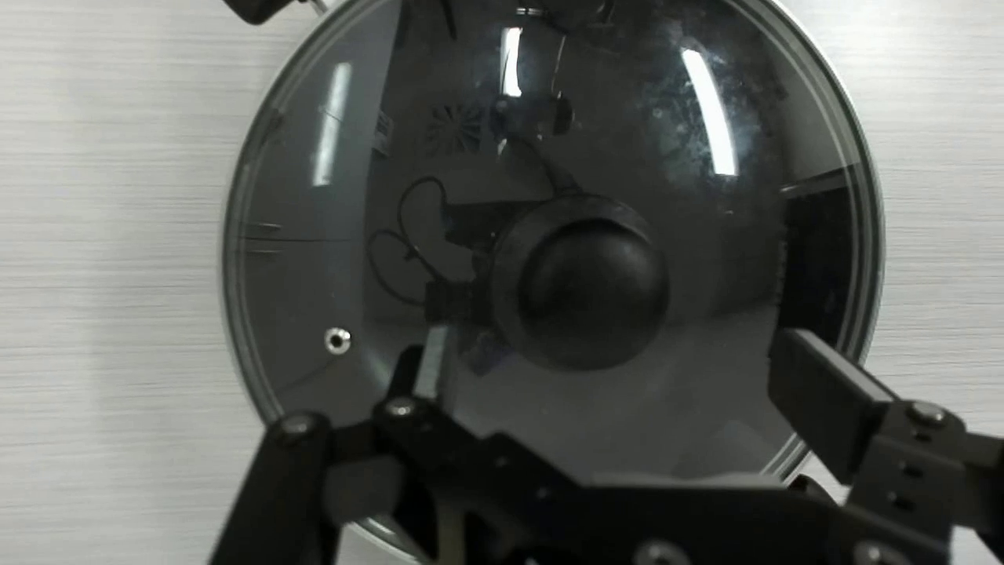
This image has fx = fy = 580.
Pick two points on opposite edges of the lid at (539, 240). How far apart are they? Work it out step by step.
True size ≈ 24.6 cm
Endpoints: (224, 240), (880, 240)
Size in the image = 880 - 224 = 656 px
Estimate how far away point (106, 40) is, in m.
0.293
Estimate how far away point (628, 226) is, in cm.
17.9
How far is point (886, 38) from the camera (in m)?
0.330
